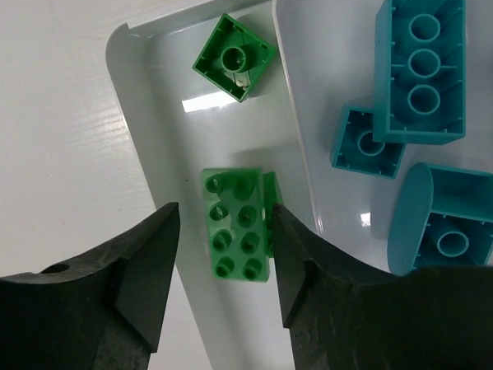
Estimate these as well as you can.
How far left/right must the TCP travel to sit in line with the tray at (323, 13)?
From here, 5.0 cm right.

Work out how far the tray at (323, 13) is from the camera's viewpoint.
16.5 cm from the camera.

How distant is the green lego at (232, 192) from the gripper fingertips?
Looks like 1.5 cm.

